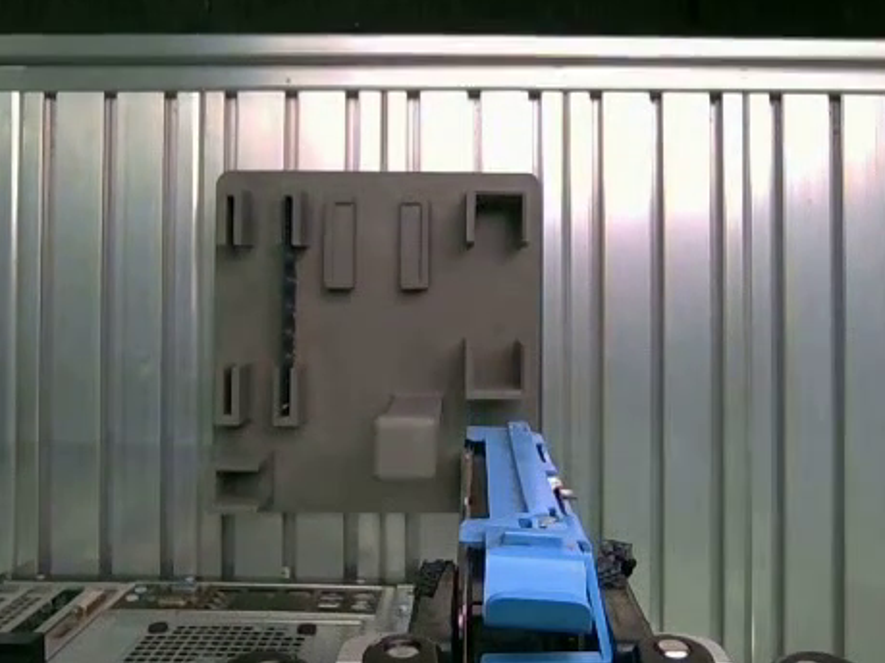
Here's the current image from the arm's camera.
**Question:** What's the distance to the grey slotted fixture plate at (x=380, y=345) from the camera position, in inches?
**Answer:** around 19.1 in

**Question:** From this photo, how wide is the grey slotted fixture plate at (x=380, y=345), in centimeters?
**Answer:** around 20.8 cm

